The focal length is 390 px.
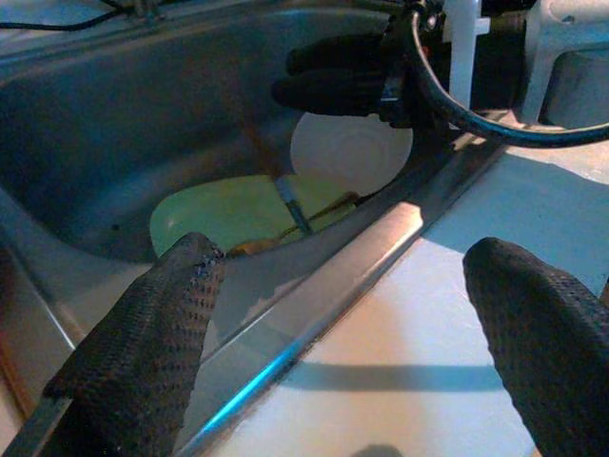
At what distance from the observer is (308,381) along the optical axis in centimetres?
12.8

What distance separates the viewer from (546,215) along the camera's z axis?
0.182 metres

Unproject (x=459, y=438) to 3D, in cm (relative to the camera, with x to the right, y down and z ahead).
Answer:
(4.5, 6.2, 11.5)

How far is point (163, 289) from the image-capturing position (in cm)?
7.3

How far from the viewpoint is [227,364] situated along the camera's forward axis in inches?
5.12

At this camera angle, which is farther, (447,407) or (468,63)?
(468,63)

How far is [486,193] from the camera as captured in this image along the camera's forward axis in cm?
19.3

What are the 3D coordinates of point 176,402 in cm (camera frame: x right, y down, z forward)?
(-2.4, 3.2, 7.1)

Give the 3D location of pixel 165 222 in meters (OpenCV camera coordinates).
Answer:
(-0.153, -0.008, 0.416)

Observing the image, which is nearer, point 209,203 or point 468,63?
point 468,63

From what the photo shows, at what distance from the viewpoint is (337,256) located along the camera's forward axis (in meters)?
0.164

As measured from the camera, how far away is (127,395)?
0.058 meters

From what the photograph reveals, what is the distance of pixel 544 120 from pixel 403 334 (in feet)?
0.460

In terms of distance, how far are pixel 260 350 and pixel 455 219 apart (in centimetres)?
10.9

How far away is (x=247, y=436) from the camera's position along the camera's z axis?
0.116m

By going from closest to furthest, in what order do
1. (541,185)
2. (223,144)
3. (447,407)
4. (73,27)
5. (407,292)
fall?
(447,407)
(407,292)
(541,185)
(73,27)
(223,144)

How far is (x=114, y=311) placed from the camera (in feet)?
0.223

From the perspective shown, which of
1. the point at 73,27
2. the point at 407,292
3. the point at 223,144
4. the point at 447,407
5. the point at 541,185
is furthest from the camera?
the point at 223,144

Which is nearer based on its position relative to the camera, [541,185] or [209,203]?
[541,185]

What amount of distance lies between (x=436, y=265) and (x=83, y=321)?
141 millimetres

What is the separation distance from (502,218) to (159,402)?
6.64 inches

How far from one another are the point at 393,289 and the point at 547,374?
0.086 m

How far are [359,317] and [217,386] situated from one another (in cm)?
5.5
